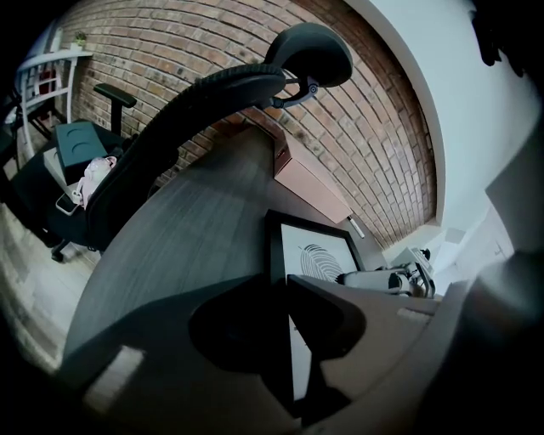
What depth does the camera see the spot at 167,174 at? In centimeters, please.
59.6 centimetres.

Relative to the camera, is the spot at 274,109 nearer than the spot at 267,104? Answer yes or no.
No.

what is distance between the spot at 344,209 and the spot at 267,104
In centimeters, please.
30.7 centimetres.

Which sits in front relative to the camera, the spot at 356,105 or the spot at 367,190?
The spot at 356,105.

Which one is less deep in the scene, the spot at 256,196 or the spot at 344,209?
The spot at 256,196.

